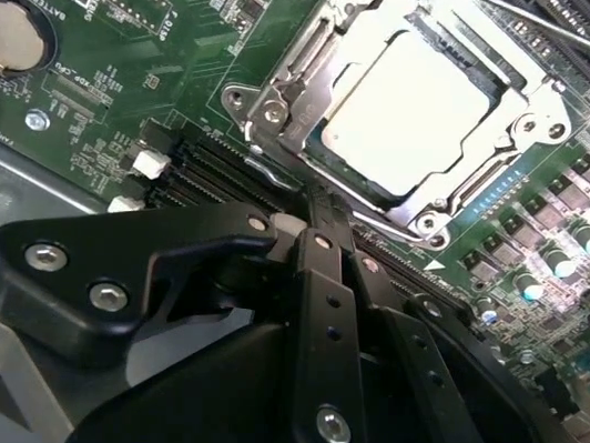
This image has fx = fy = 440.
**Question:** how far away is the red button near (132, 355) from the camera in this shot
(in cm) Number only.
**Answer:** not visible

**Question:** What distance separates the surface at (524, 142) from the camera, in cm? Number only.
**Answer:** 14.8

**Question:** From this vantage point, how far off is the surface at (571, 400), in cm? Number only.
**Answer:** 19.6

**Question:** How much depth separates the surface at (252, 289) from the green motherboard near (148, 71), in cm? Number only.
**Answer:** 3.3

